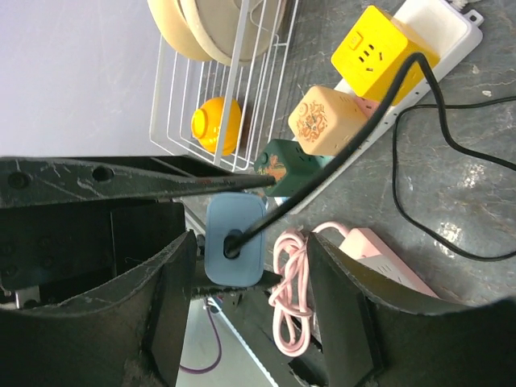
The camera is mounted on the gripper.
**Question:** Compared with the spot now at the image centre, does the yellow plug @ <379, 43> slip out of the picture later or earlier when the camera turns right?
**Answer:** later

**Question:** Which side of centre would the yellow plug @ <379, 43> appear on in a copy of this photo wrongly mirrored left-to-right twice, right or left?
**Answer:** right

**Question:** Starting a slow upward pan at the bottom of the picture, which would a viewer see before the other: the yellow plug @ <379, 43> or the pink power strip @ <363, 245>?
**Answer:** the pink power strip

